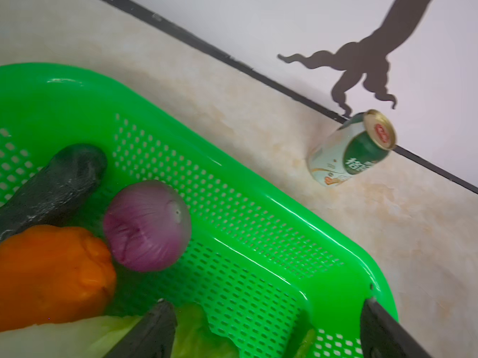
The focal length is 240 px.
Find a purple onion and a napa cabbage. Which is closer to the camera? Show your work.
Purple onion: at (146, 225), depth ≈ 18.7 cm
Napa cabbage: at (11, 354), depth ≈ 11.8 cm
Comparison: 11.8 < 18.7
Closer: napa cabbage
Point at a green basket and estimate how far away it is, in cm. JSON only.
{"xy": [215, 165], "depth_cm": 20.7}
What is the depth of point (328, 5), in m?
0.340
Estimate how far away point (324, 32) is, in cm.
37.1
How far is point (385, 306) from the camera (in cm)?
22.7
